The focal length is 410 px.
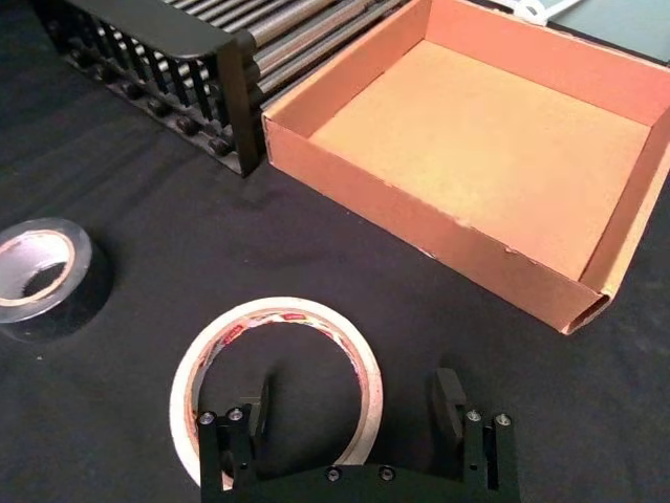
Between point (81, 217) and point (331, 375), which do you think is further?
point (81, 217)

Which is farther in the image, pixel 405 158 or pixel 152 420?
pixel 405 158

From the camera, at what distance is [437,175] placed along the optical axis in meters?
0.265

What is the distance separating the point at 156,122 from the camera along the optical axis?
29.4 centimetres

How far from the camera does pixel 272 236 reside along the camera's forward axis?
238 mm

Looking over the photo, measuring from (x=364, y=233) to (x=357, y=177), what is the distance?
0.033m

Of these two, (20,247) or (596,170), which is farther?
(596,170)

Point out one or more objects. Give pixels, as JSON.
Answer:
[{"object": "white ring", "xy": [186, 396]}]

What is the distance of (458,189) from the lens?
259 mm

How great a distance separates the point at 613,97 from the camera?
29.6 cm

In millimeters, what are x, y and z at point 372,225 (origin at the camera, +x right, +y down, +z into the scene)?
(22, -15, 242)

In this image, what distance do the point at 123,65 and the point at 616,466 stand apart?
14.38 inches

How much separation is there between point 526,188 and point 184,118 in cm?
22.5

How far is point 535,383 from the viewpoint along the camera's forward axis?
19.0 centimetres

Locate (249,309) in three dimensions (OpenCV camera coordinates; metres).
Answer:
(-0.043, 0.029, 0.206)

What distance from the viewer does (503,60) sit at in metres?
0.327

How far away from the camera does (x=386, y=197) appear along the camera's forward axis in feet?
0.724

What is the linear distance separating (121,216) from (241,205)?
0.236ft
